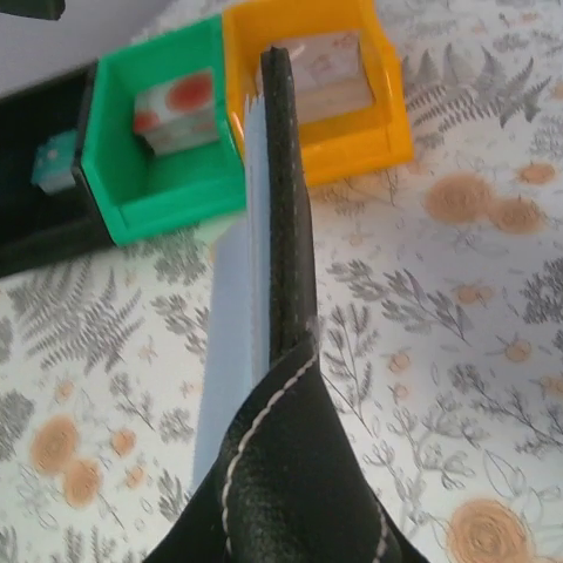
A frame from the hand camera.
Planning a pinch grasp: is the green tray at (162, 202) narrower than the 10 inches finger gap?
Yep.
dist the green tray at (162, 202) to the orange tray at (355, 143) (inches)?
6.0
